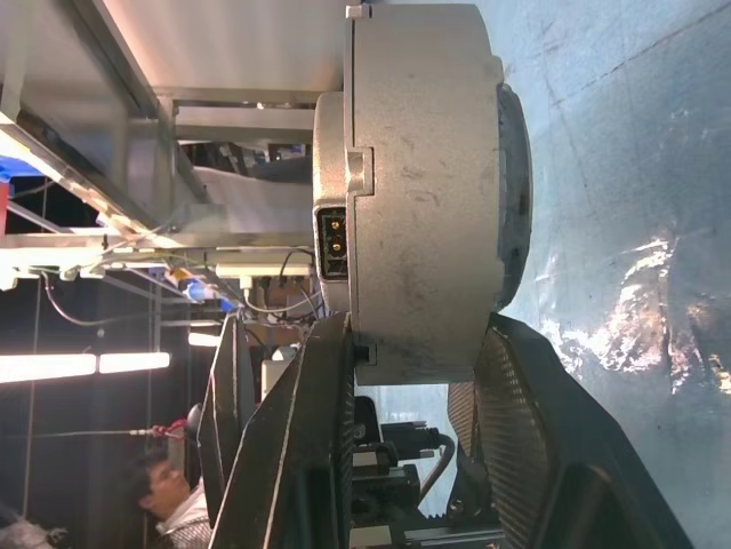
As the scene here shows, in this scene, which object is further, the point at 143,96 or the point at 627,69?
the point at 143,96

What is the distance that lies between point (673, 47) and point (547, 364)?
0.128m

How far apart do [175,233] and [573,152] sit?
918 millimetres

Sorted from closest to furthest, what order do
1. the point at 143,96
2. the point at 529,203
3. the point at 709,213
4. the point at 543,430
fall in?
1. the point at 543,430
2. the point at 529,203
3. the point at 709,213
4. the point at 143,96

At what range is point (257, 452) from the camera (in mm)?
64

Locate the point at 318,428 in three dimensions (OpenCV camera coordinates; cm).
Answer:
(-0.6, 2.2, 6.5)

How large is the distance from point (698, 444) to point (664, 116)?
0.102 m

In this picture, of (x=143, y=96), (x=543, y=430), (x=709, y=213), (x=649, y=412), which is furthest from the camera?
(x=143, y=96)

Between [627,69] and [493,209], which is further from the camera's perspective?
[627,69]

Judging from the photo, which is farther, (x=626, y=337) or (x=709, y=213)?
(x=626, y=337)

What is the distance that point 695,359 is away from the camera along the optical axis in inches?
5.27

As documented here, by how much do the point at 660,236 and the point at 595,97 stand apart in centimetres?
6.4

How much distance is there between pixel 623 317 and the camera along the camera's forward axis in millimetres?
163

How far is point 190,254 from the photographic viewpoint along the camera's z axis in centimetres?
98.4

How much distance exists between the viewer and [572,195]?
19.0cm

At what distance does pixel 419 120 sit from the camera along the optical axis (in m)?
0.078

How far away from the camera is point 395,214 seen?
77 mm

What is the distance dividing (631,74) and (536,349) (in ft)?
0.437

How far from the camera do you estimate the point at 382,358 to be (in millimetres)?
85

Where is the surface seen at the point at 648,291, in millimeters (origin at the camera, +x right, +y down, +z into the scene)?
(97, 6, 151)

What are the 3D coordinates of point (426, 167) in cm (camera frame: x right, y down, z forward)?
(1.1, -1.8, 7.7)

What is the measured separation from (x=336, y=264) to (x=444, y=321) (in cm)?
2.4

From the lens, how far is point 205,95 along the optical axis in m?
0.916
